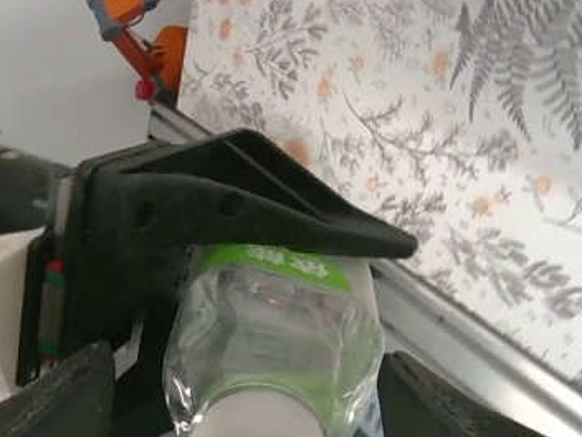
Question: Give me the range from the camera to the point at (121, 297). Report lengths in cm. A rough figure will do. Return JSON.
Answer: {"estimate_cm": 20}

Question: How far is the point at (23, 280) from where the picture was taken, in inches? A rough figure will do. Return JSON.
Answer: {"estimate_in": 7}

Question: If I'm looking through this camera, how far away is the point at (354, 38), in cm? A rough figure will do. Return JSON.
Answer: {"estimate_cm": 49}

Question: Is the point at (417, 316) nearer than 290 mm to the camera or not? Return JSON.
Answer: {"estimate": false}

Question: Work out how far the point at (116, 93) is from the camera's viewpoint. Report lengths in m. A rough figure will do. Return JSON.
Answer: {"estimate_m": 0.76}

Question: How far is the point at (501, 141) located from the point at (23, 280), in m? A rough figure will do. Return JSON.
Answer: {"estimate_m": 0.30}

